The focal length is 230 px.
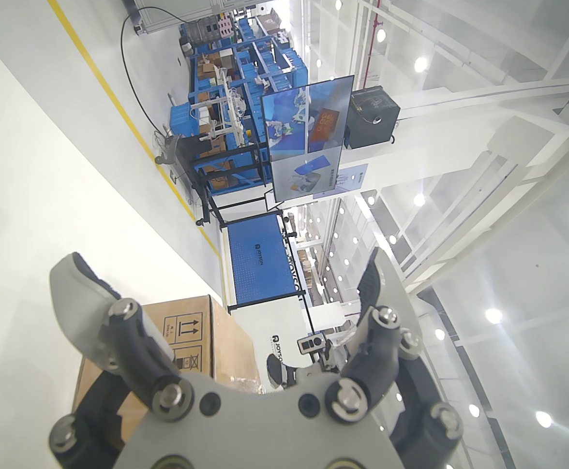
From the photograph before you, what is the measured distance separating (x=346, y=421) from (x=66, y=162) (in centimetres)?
40.7

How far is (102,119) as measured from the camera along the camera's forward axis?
4.458ft

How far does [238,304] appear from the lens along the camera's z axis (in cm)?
330.0

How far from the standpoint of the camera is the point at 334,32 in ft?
15.542

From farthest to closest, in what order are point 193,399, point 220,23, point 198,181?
point 220,23
point 198,181
point 193,399

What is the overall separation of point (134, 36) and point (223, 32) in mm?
2584

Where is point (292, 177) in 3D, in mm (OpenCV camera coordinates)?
(98, -681, 2826)

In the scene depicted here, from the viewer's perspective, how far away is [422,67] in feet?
13.060

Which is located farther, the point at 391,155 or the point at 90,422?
the point at 391,155

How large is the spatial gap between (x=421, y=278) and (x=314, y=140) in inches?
159.61

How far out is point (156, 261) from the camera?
1.549 ft

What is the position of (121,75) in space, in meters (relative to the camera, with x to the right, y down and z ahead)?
(-1.306, -1.291, 1.707)

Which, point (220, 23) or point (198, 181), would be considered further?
point (220, 23)

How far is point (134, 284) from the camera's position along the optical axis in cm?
37.8

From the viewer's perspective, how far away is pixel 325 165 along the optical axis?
279.3 cm

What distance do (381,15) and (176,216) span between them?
4834 millimetres

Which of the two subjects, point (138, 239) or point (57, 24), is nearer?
point (138, 239)

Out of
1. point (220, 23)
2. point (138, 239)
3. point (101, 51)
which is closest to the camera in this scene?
point (138, 239)

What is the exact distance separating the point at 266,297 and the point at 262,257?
64.1cm

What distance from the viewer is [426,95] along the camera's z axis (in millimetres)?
3637

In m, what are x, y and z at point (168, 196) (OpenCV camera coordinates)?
(-1.118, -0.369, 2.144)

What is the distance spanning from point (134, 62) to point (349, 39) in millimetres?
4144

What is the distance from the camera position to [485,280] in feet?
13.770
